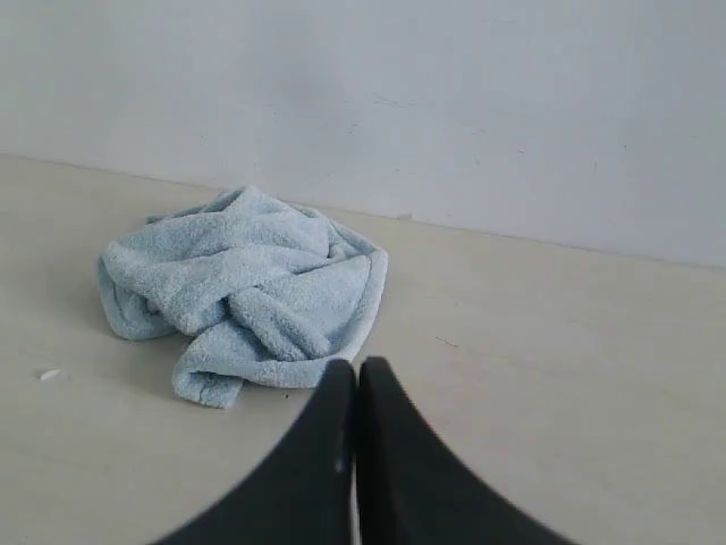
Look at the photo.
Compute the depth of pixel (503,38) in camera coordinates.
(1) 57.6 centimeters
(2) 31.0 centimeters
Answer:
1
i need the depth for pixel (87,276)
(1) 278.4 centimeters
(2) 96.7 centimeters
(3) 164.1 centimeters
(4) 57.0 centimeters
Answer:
4
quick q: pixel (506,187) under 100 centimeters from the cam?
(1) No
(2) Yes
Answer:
2
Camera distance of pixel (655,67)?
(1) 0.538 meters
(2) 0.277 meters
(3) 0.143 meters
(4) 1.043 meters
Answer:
1
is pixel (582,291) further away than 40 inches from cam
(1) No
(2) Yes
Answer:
1
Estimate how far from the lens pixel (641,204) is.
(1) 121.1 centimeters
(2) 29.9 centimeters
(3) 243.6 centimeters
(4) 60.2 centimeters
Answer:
4
